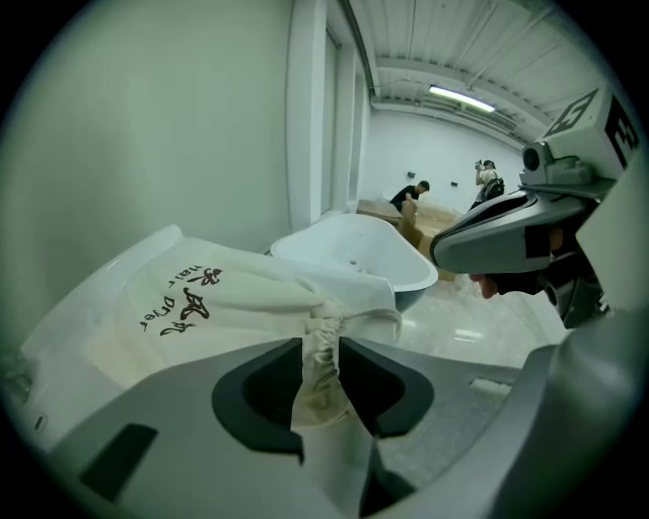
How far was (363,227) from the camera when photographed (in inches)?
58.04

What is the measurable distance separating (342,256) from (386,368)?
1.445m

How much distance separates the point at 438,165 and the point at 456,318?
3.652 metres

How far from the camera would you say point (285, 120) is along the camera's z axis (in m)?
0.746

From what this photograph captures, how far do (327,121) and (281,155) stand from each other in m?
0.950

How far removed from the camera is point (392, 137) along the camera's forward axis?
9.243 ft

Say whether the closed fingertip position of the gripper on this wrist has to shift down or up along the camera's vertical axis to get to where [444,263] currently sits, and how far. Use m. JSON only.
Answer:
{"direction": "up", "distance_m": 0.052}

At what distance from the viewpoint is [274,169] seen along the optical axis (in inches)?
31.62

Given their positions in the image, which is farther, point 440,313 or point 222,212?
point 440,313

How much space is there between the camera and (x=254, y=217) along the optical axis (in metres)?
0.750

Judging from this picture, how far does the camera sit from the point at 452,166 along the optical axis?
2.742 meters

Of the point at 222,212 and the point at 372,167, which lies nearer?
the point at 222,212

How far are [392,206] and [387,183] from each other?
200.3cm

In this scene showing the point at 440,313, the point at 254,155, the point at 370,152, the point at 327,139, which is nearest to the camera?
the point at 254,155

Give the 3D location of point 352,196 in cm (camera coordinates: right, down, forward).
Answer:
(50.3, -114.3, 255.9)

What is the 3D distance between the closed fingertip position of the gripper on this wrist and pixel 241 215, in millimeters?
737

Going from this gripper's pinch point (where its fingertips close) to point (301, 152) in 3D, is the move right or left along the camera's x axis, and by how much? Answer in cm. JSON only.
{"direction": "left", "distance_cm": 14.9}

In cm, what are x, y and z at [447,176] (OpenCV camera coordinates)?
(306.8, -208.7, 290.7)

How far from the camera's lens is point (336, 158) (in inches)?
64.81

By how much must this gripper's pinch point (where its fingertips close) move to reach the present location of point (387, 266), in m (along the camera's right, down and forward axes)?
(0.466, -0.015, 0.977)

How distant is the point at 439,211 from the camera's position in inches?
60.56

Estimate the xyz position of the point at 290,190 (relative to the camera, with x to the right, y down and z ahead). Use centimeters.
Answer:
(-23.1, -49.2, 99.6)

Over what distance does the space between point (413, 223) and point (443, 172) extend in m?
2.920

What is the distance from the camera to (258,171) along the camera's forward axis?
690 mm

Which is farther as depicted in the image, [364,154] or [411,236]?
[364,154]

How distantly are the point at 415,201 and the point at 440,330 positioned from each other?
1.526m

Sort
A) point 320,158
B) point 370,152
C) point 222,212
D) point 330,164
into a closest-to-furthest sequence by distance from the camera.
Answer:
point 222,212
point 320,158
point 330,164
point 370,152
